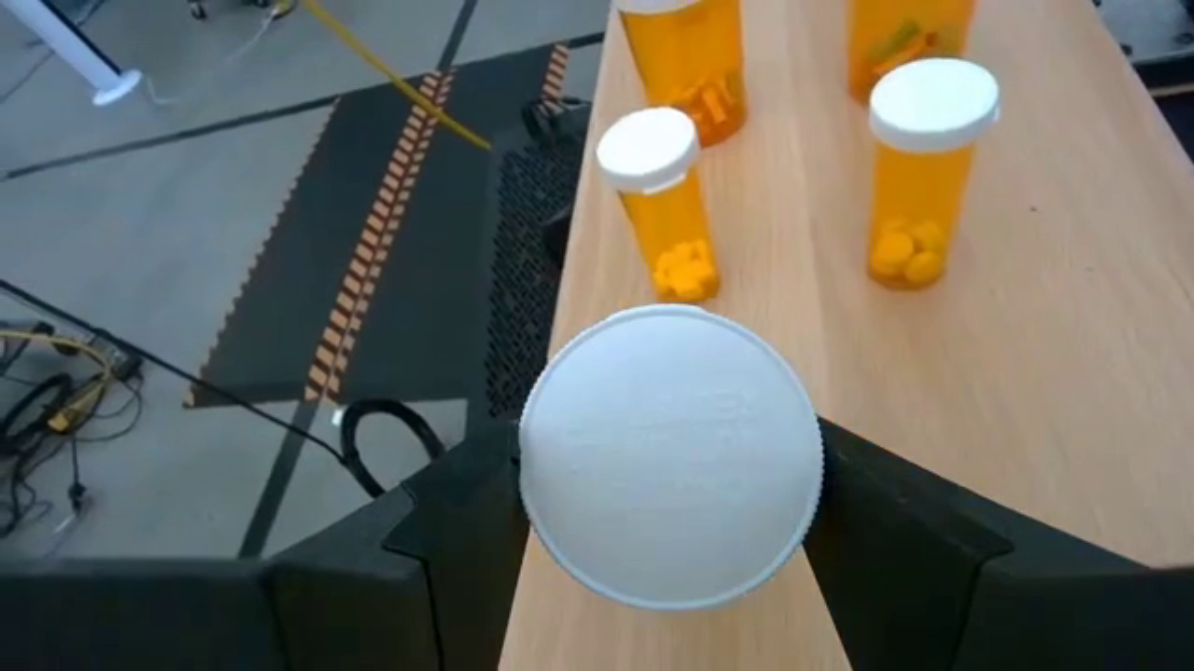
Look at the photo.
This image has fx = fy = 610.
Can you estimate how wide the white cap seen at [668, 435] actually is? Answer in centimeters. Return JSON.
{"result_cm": 4.6}
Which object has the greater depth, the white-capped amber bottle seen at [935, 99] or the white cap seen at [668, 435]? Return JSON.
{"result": "white-capped amber bottle"}
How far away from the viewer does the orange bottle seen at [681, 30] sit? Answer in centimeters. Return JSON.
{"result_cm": 20.5}
